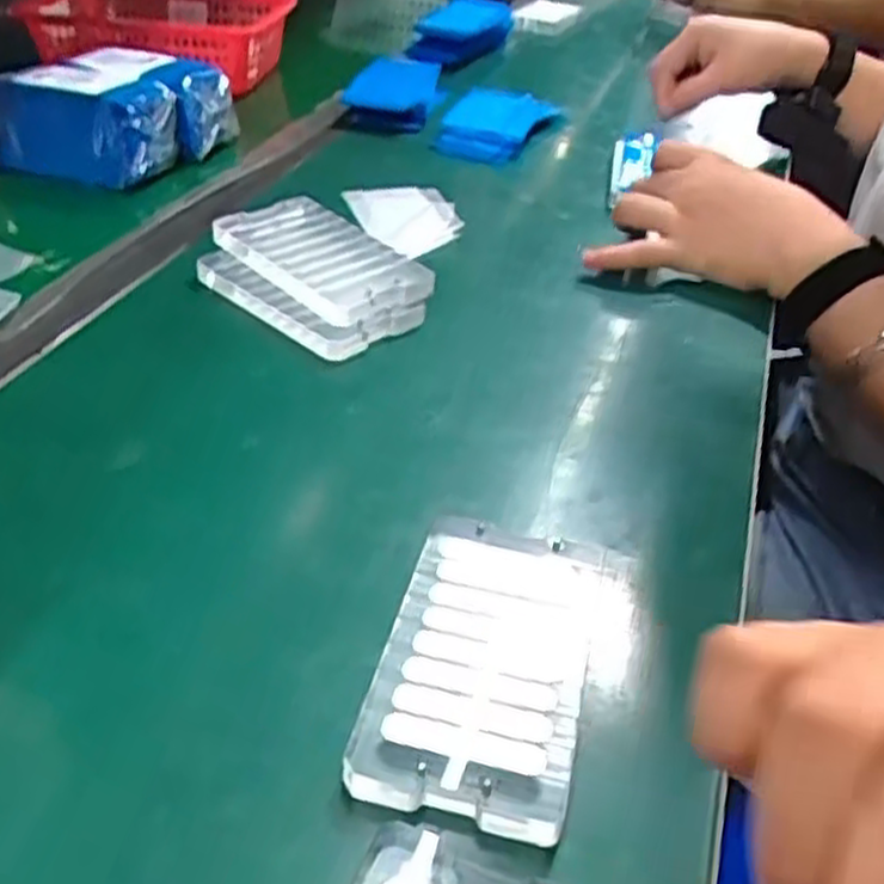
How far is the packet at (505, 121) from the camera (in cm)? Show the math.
Edges: (434, 146), (560, 111)
Real size ≈ 10.8 cm
Apparent size = √((560 - 434)² + (146 - 111)²) = 131 px
Focal length ≈ 940 px
Depth = focal length × real size / apparent size = 940 × 10.8 / 131 = 77.5 cm
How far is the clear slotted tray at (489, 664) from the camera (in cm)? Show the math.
Edges: (581, 541), (478, 830)
Real size ≈ 10.6 cm
Apparent size = √((581 - 478)² + (830 - 541)²) = 307 px
Depth = focal length × real size / apparent size = 940 × 10.6 / 307 = 32.5 cm
